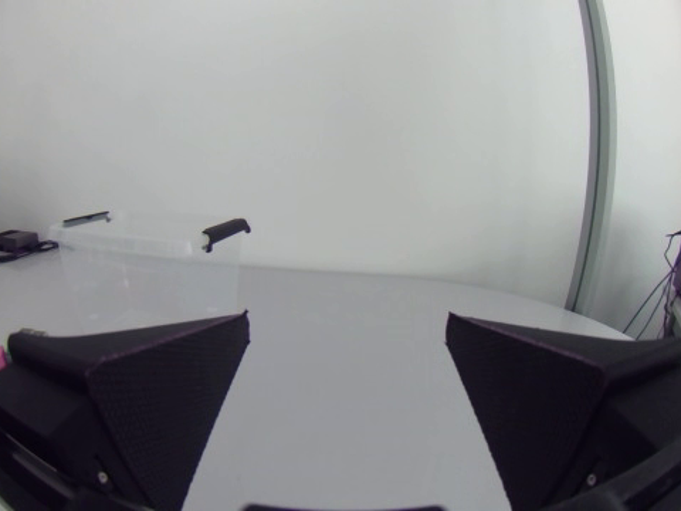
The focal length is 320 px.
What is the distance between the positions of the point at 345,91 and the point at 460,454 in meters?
0.747

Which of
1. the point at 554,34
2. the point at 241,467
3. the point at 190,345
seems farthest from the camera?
the point at 554,34

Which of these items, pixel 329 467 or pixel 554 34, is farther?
pixel 554 34

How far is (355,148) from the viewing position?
0.741 metres

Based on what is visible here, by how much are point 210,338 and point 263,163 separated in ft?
2.419

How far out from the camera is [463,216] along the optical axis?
77.7 cm

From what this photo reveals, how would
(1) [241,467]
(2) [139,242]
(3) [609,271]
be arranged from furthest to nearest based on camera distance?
(3) [609,271]
(2) [139,242]
(1) [241,467]

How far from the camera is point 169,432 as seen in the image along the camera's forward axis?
5.7cm

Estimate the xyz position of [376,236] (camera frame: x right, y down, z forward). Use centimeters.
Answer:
(8.9, -4.7, 79.6)

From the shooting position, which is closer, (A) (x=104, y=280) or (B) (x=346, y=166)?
(A) (x=104, y=280)

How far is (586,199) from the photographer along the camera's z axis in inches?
22.00

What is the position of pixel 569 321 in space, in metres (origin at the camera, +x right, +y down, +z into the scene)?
(0.469, 0.143, 0.534)

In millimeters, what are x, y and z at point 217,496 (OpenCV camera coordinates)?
(-103, 201, 199)

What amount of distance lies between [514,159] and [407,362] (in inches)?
24.33

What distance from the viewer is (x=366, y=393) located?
0.360 m

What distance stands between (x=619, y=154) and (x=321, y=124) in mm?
960

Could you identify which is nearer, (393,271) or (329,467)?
(329,467)

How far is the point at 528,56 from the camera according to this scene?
649mm

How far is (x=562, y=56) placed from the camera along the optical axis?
0.636m

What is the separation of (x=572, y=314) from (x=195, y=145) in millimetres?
994

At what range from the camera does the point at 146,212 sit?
793 millimetres

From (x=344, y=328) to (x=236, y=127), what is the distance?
1.817 ft

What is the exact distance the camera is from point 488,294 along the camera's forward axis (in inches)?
27.23
